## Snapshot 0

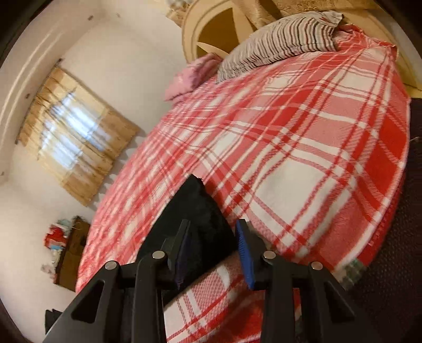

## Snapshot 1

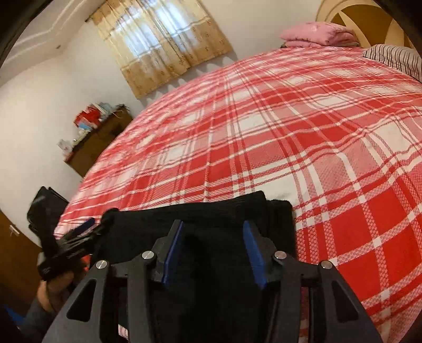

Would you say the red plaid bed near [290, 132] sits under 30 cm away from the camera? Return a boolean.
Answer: true
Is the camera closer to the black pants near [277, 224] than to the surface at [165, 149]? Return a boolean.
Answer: true
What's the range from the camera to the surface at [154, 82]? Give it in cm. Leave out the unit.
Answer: 189.6
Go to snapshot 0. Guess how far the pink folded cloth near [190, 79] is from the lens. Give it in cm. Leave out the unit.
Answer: 96.5
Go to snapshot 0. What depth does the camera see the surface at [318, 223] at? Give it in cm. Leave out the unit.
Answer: 8.2
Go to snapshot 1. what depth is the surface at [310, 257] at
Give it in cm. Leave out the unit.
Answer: 9.3
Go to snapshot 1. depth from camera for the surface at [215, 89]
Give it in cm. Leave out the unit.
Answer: 56.1
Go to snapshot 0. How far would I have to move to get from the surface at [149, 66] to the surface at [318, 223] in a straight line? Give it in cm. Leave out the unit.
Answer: 257.1
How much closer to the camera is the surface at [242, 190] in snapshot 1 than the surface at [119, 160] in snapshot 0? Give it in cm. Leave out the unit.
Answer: 195.5
